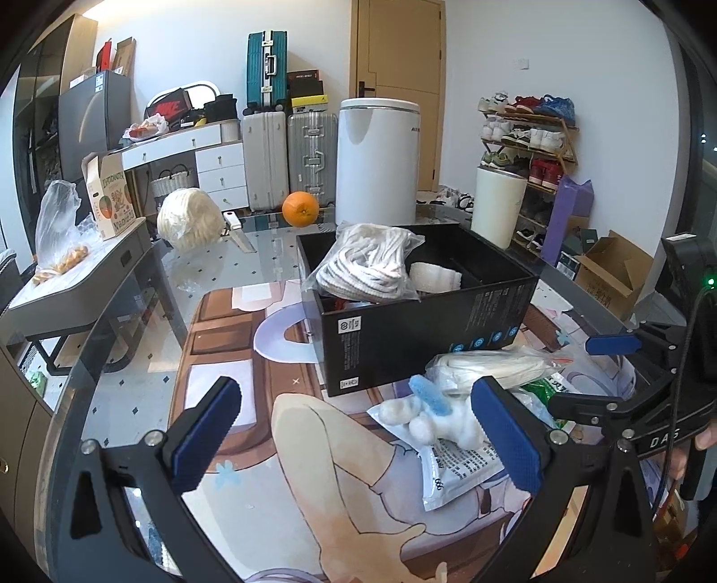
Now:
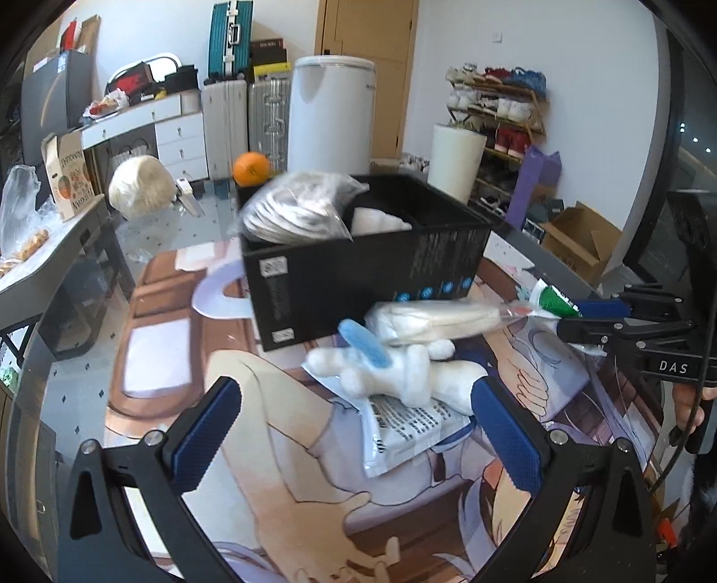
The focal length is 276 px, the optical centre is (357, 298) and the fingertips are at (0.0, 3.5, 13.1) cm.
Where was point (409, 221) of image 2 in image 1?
[460, 271]
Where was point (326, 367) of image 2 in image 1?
[395, 417]
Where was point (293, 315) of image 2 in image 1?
[360, 365]
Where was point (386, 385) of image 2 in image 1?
[445, 431]
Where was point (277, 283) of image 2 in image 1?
[349, 339]
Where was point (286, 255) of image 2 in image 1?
[361, 315]
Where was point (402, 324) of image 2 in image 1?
[462, 377]
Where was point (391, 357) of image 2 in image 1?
[451, 406]
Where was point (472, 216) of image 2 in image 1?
[521, 270]
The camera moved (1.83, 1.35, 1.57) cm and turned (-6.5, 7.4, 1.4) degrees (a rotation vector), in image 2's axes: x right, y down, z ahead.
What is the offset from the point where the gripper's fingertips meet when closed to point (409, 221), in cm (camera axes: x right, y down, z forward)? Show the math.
Match in image 1: (460, 271)
Lens distortion: too large to triangulate
Estimated depth ≈ 27.6 cm
Right of the camera ≈ 5.4 cm
Down from the camera ≈ -8.0 cm
Offset = (right, down, depth) − fingertips = (5.4, -8.0, 27.6) − (0.0, 3.5, 13.1) = (5.4, -11.5, 14.5) cm
Between the fingers? no
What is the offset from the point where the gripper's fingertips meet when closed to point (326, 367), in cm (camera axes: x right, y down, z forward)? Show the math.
Match in image 1: (395, 417)
Lens distortion: too large to triangulate
Estimated depth ≈ 12.4 cm
Right of the camera = (x − centre x) × depth / focal length = (326 − 357) × 12.4 / 276 = -1.4 cm
Down from the camera = (y − centre y) × depth / focal length = (367 − 298) × 12.4 / 276 = 3.1 cm
Offset = (right, down, depth) − fingertips = (-1.4, 3.1, 12.4) − (0.0, 3.5, 13.1) = (-1.4, -0.4, -0.7) cm
Between the fingers? yes
